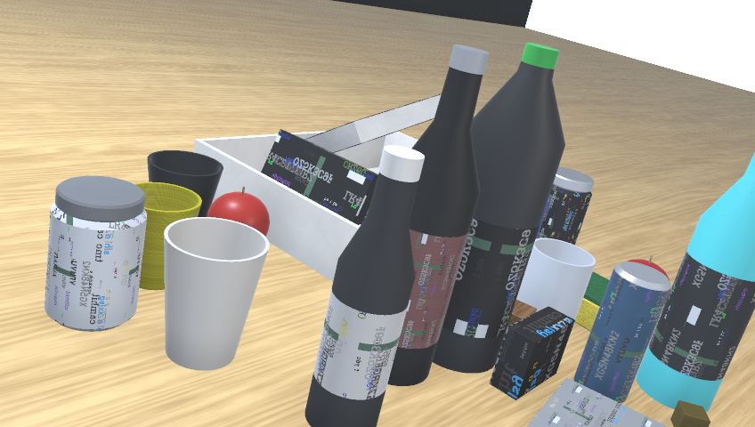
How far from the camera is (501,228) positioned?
0.644 metres

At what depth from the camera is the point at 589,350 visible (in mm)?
698

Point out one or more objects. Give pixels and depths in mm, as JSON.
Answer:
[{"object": "box", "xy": [531, 351], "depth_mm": 654}, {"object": "mug", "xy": [556, 277], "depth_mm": 785}]

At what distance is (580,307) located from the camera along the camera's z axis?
849mm

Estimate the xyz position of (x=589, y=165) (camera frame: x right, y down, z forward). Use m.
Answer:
(0.490, -0.112, 1.660)

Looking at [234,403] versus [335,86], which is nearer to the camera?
[234,403]

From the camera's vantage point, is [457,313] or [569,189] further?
[569,189]

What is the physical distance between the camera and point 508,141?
0.619 meters

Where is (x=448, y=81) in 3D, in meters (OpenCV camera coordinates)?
(0.058, -0.108, 0.586)

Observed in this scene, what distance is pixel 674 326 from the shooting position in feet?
2.324

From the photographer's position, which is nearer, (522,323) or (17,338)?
(17,338)

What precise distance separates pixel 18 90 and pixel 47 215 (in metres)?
0.533

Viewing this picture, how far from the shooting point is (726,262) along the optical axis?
26.26 inches

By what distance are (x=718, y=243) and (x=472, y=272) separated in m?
0.232

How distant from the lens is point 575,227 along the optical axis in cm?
97.6

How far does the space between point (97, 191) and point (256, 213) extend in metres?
0.228

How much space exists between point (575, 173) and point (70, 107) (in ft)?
2.727

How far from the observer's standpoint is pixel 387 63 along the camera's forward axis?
2.429 meters
